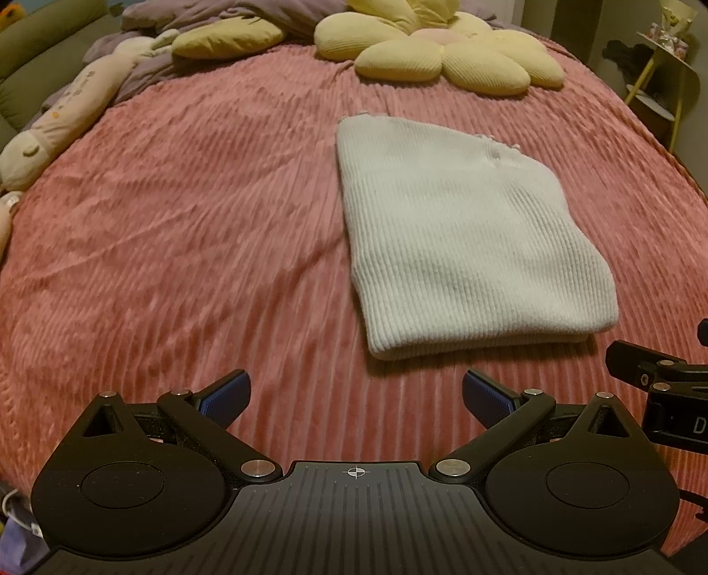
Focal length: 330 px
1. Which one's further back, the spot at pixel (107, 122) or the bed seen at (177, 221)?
The spot at pixel (107, 122)
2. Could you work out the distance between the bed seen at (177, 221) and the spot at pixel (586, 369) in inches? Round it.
17 inches
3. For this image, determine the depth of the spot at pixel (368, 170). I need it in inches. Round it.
11 inches
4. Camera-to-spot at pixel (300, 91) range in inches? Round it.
19 inches
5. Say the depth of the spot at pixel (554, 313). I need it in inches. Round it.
8 inches
